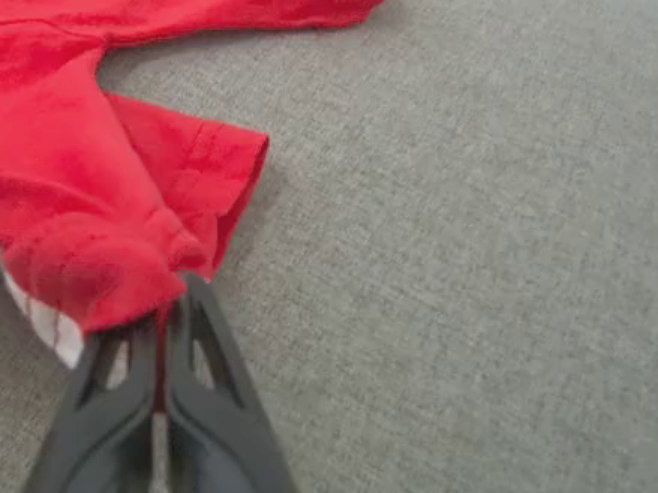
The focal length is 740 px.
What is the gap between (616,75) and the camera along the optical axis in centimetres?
31.6

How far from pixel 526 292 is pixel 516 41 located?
0.135 metres

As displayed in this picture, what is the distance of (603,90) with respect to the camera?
30.4 cm

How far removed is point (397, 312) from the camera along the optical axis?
0.206m

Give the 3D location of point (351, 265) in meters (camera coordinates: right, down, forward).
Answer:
(0.005, 0.005, 0.211)

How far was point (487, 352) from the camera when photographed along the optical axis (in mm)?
205

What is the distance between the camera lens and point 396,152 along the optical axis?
24.5cm

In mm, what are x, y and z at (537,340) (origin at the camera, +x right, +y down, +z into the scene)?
(53, 25, 212)

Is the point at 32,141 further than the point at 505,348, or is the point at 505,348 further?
the point at 505,348

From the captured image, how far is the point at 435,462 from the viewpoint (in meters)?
0.185

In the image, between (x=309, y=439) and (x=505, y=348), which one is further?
(x=505, y=348)

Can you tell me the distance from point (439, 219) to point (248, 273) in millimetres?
63

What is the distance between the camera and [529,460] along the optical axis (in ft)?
0.627

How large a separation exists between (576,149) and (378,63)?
0.072 meters

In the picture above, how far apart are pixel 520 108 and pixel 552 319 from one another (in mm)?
92

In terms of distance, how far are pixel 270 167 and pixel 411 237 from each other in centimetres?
4.6

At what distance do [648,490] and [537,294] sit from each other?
5.5 centimetres

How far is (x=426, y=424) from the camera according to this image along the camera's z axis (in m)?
0.189

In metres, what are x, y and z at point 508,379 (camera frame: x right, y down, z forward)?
(0.044, 0.033, 0.203)

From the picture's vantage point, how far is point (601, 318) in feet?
0.733
